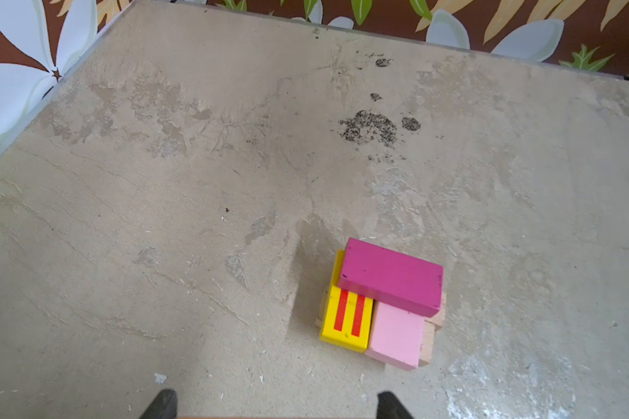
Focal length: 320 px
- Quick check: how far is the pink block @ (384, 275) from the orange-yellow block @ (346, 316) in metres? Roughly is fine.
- 0.03 m
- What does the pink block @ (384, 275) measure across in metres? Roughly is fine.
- 0.03 m
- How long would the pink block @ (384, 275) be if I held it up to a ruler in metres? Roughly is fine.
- 0.06 m
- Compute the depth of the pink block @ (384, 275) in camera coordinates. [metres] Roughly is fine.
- 0.20 m
